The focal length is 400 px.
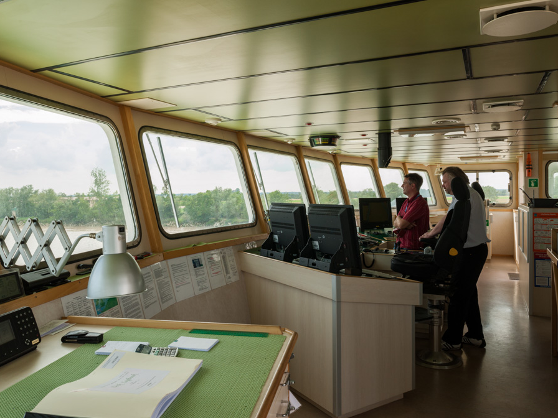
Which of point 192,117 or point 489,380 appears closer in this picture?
point 489,380

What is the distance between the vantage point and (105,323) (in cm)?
220

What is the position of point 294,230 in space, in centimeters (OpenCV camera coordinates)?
(14, 19, 360)

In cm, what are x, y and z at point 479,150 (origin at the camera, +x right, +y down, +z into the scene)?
(370, -109, 753)

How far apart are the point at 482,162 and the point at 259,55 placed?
31.5ft

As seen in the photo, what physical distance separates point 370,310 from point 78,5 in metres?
2.48

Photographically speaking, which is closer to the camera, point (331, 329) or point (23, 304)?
point (23, 304)

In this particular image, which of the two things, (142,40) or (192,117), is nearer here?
(142,40)

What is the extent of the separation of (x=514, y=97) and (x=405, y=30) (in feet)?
6.46

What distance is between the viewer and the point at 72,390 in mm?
1360

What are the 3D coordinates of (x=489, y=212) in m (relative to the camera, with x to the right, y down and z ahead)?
(5.21, 0.09, 10.05)

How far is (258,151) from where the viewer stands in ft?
18.5

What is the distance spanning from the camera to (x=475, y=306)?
414 centimetres

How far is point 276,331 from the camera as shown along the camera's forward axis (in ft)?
6.62

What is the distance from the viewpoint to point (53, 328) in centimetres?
212

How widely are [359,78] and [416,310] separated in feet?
8.53

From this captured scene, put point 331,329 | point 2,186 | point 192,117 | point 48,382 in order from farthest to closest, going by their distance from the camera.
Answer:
point 192,117 → point 331,329 → point 2,186 → point 48,382

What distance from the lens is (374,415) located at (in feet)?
9.48

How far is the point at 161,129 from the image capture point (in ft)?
12.7

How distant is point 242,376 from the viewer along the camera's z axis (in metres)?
1.55

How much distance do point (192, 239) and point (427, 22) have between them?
296cm

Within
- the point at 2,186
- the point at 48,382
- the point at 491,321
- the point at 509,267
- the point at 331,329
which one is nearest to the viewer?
the point at 48,382

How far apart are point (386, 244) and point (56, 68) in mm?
4384
